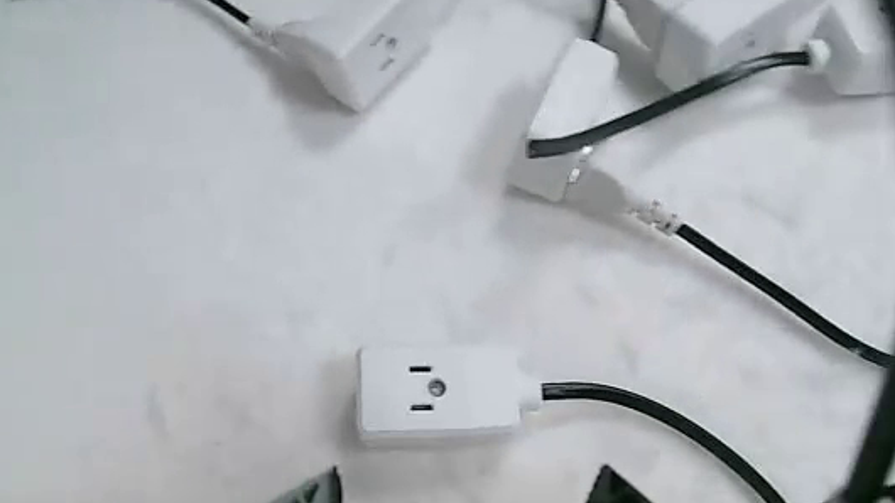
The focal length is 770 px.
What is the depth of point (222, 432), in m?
0.234
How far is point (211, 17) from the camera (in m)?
0.282
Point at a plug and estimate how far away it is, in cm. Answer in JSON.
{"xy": [441, 392], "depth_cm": 21.8}
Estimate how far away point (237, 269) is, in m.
0.251
